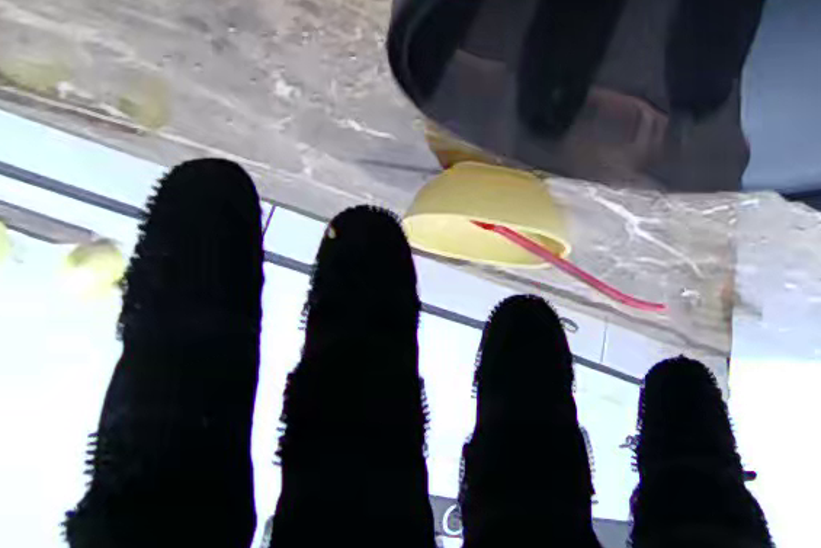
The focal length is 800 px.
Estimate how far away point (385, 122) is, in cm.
40.0
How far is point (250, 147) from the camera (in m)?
0.47
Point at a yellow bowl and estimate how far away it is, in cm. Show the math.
Position in the image: (477, 191)
Endpoints: (414, 200), (565, 230)
Apparent size = sqrt((565 - 414)^2 + (230 - 200)^2) = 154 px
Actual size ≈ 8.2 cm
Distance = focal length * actual size / apparent size = 800 * 8.2 / 154 = 42.6 cm
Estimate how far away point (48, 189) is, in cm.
54.4
